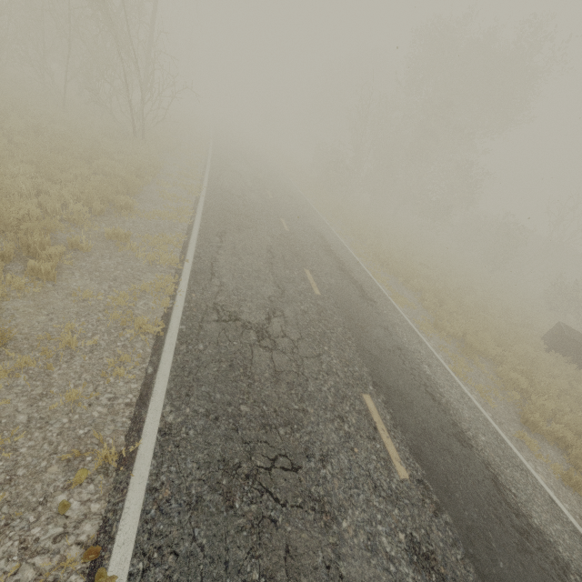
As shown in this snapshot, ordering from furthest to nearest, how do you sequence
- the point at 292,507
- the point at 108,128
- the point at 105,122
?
the point at 105,122 → the point at 108,128 → the point at 292,507

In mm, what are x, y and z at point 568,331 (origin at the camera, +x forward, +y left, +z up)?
(14766, -14097, -2053)

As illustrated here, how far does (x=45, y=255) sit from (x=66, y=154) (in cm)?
614

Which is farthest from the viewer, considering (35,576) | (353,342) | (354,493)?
(353,342)

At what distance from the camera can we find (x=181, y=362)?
15.2 feet

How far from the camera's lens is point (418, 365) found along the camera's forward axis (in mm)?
7477

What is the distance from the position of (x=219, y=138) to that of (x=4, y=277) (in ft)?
99.1

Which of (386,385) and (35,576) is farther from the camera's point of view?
(386,385)

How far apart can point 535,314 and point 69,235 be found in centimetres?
2449

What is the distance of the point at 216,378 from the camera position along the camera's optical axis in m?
4.60

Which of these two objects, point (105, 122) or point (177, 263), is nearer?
point (177, 263)

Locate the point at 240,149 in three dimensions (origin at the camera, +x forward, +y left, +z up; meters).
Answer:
(29.30, 5.08, 14.24)

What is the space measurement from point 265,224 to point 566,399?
39.7 ft

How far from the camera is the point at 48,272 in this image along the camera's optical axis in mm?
5105

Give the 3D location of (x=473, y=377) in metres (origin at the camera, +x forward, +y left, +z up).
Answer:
(8.63, -5.41, -2.58)

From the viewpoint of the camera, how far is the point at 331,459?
13.6 feet

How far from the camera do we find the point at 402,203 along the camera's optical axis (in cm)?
3238

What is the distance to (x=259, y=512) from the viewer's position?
3.27 meters

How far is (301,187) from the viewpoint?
26.1m

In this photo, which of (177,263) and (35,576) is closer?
(35,576)

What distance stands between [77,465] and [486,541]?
5.32 metres

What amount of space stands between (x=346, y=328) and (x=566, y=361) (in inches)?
470

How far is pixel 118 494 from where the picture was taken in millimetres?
3008
